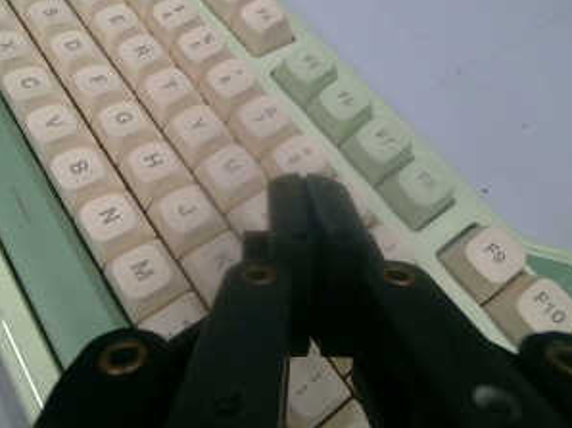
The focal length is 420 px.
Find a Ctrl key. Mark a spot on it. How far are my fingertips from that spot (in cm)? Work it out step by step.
Where the fingertips would meet: pixel (300, 222), depth ~ 11.2 cm
Ctrl key: pixel (532, 308), depth ~ 11.3 cm
Ahead = object depth - fingertip depth = 11.3 - 11.2 = 0.1 cm
Right of the fingertips ~ 6.3 cm
Down from the fingertips ~ 2.4 cm
Straight-line distance = sqrt(ahead**2 + right**2 + down**2) = sqrt(0.1**2 + 6.3**2 + 2.4**2) = 6.7 cm
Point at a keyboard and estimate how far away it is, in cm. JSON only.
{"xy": [112, 95], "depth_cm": 13.7}
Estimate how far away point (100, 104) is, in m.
0.135
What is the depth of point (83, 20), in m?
0.156
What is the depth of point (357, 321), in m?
0.076
